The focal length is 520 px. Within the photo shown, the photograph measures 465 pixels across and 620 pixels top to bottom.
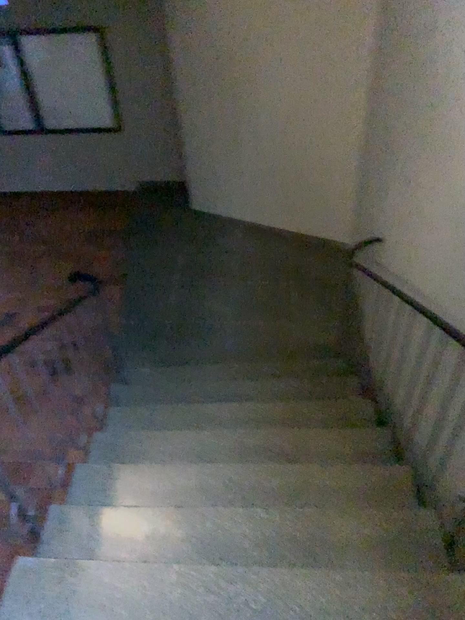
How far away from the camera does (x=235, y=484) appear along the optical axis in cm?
240

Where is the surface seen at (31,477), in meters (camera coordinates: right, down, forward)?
(-1.46, 1.27, 3.76)

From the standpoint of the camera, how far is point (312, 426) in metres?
2.98

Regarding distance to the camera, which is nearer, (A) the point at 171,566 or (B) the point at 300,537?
(A) the point at 171,566

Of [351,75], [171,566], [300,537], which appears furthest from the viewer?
[351,75]

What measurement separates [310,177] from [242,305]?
141cm

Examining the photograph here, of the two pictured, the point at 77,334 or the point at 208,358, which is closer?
the point at 208,358

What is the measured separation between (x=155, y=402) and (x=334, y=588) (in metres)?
1.86

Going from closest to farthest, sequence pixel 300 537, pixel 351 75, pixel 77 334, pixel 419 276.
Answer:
1. pixel 300 537
2. pixel 419 276
3. pixel 351 75
4. pixel 77 334

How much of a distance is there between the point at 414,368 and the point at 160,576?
189 centimetres

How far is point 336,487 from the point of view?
2.37 meters

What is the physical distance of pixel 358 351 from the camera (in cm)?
435

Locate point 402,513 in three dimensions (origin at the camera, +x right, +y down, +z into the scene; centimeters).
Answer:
(73, 90, 220)

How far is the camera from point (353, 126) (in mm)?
4531

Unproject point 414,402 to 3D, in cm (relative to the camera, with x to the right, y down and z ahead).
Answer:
(98, 53, 278)

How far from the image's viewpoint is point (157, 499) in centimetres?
231

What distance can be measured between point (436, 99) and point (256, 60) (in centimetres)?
227

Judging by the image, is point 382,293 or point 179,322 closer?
point 382,293

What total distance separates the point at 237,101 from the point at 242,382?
112 inches

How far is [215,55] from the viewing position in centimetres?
486

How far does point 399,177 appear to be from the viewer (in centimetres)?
368

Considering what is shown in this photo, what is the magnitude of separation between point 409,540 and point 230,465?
0.89m

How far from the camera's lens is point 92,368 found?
14.6ft
